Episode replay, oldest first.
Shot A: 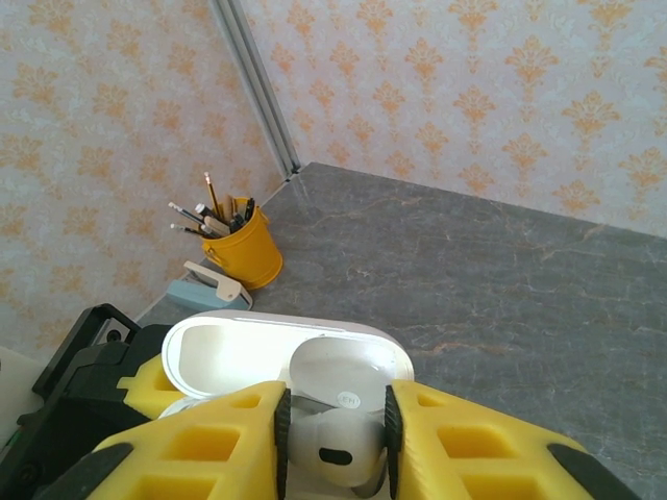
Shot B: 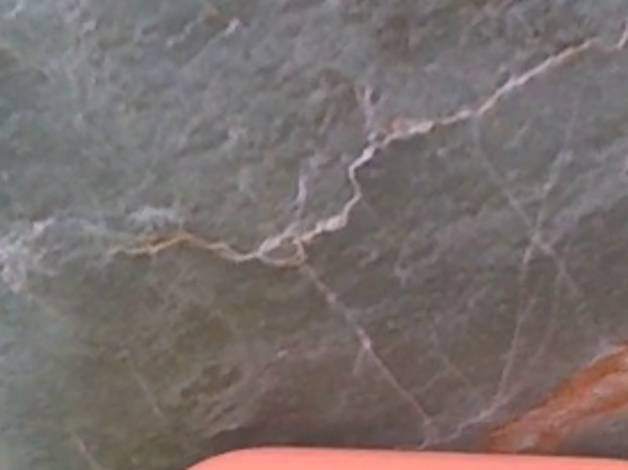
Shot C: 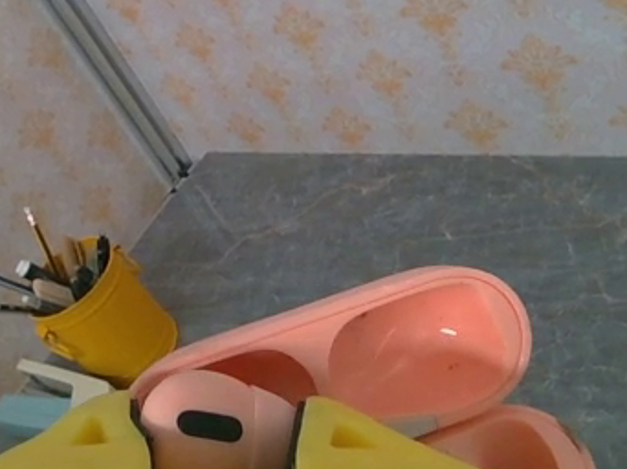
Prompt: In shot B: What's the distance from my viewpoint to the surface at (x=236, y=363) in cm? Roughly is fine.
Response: Looks like 9 centimetres.

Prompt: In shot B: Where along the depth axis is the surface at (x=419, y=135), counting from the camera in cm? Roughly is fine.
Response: It's roughly 8 centimetres from the lens.

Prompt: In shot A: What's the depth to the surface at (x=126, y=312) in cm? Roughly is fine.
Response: It's roughly 73 centimetres from the lens.

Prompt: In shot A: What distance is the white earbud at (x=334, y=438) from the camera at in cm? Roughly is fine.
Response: The depth is 8 centimetres.

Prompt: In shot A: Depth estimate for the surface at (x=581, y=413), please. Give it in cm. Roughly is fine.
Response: The surface at (x=581, y=413) sits about 40 centimetres away.

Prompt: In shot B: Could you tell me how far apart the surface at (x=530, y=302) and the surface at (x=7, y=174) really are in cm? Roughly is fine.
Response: It's about 5 centimetres.

